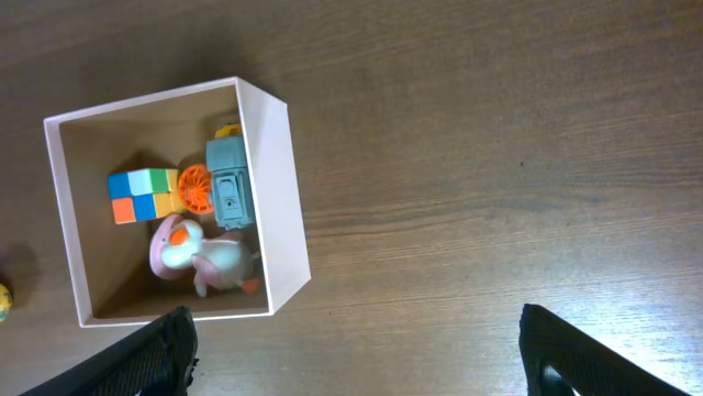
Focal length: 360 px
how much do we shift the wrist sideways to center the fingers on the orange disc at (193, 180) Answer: Left by 16.1cm
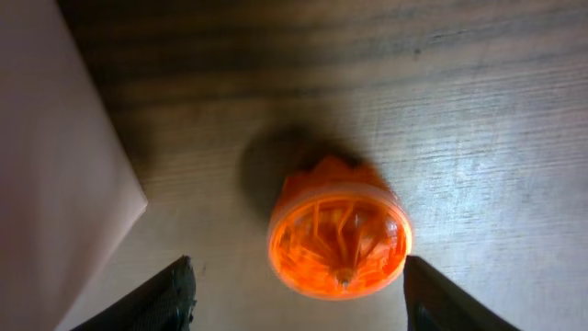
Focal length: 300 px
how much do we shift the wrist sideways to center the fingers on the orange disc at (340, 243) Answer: Right by 1.6cm
